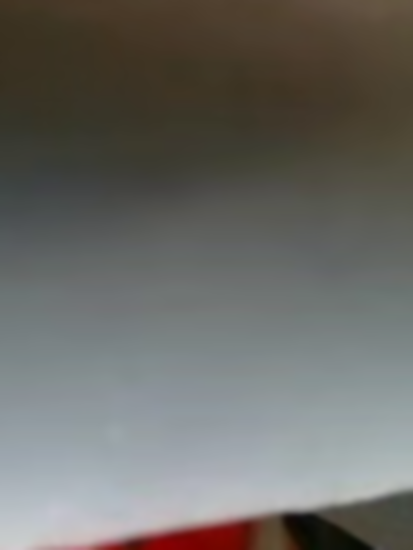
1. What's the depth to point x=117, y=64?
46 mm.
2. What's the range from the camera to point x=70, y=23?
45 mm.
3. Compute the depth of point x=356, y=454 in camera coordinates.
61 mm.
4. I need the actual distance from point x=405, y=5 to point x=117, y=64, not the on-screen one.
26 mm.
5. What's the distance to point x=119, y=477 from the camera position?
53 mm.
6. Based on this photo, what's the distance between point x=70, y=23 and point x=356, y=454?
36 mm.
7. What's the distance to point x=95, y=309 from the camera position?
46 mm.
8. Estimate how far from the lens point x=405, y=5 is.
63 mm.
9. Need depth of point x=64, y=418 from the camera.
48 mm.
